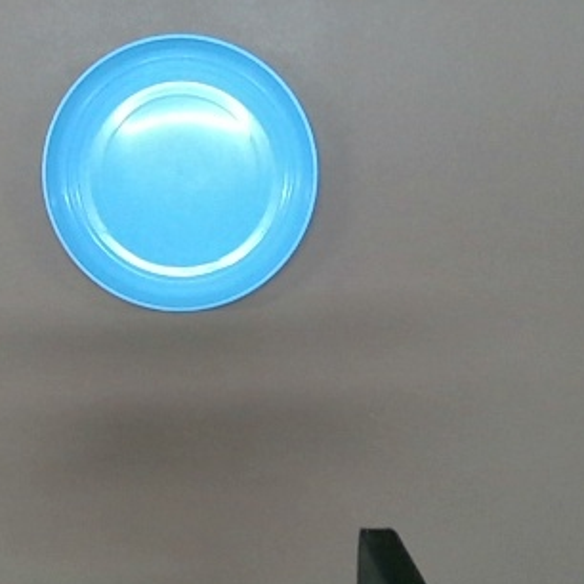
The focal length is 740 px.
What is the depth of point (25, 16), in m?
0.54
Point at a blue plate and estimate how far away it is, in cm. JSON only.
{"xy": [180, 161], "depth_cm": 54.5}
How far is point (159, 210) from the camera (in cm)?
55.0
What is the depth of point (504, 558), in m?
0.59
